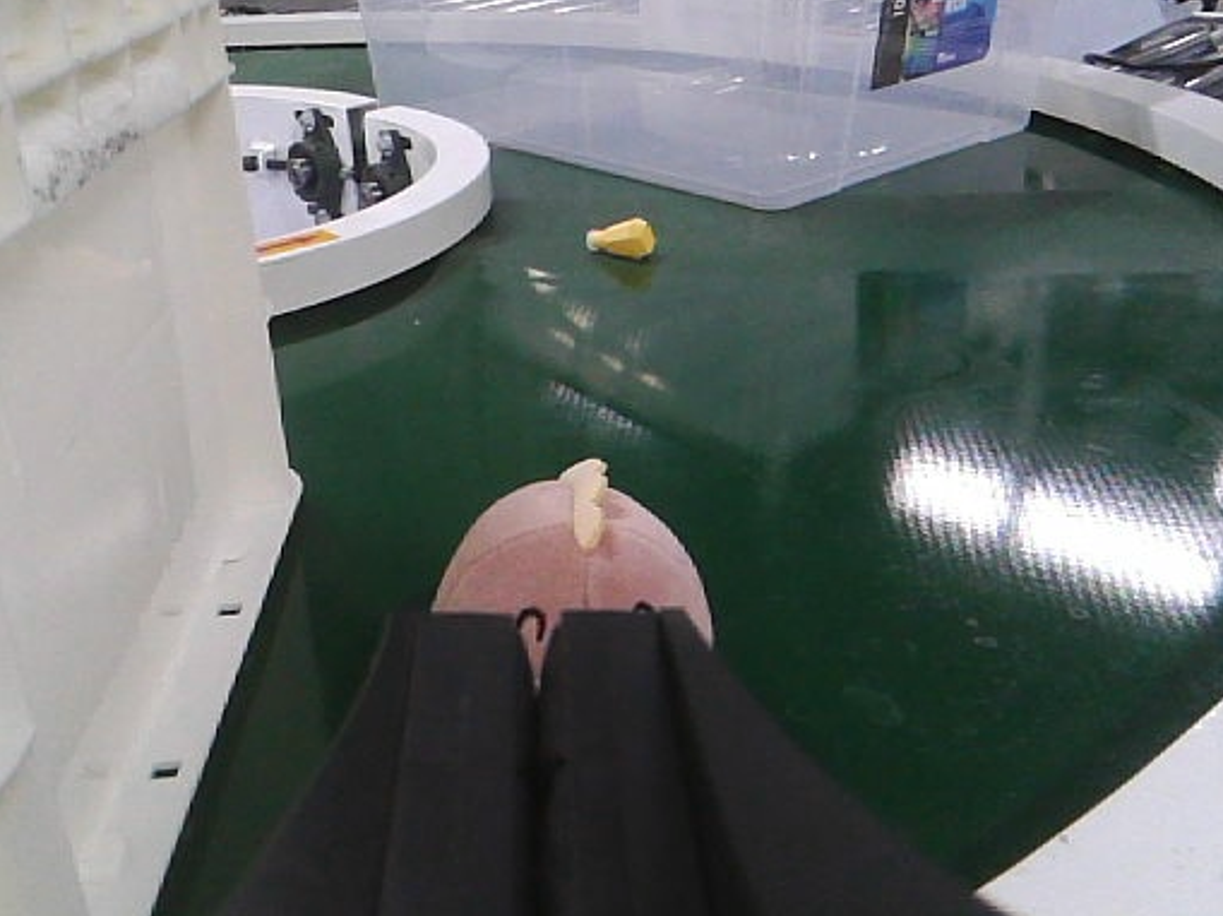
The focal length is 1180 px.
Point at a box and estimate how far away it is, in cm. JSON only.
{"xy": [753, 54], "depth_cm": 77.9}
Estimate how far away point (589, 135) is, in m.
0.947
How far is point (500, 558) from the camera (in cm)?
30.3
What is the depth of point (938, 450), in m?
0.498
